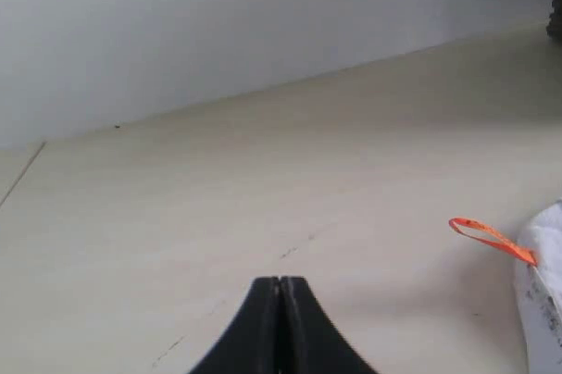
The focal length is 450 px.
1. How much distance separates the camera from the white cloth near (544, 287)? Answer in centimeters.
28.8 cm.
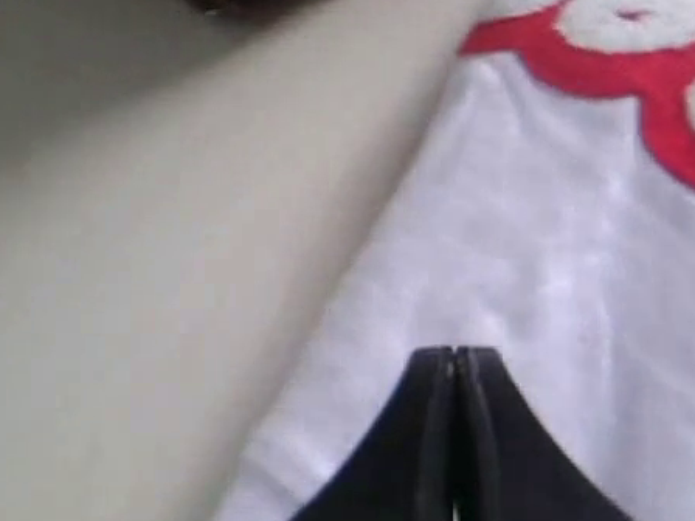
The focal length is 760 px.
2. How much distance separates the camera from the white cloth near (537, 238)? Answer in centimeters.
18.1 cm.
